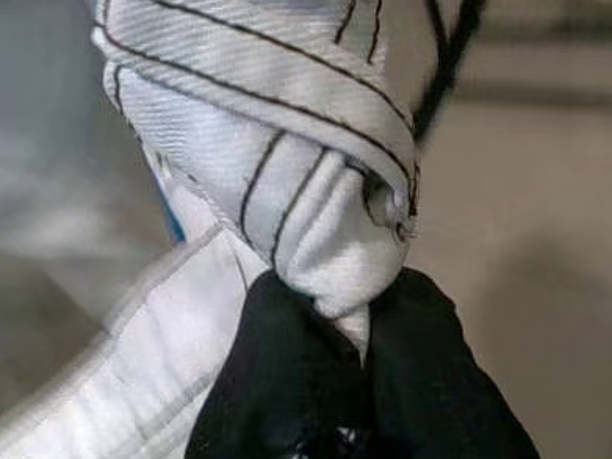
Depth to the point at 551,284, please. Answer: Its depth is about 86.1 centimetres.
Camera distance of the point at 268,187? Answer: About 6.8 centimetres from the camera.
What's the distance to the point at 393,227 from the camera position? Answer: Roughly 7.2 centimetres from the viewpoint.
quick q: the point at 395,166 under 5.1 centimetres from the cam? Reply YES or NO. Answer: NO
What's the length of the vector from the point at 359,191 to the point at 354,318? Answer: That's roughly 1.4 centimetres.
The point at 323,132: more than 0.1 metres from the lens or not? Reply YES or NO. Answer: NO
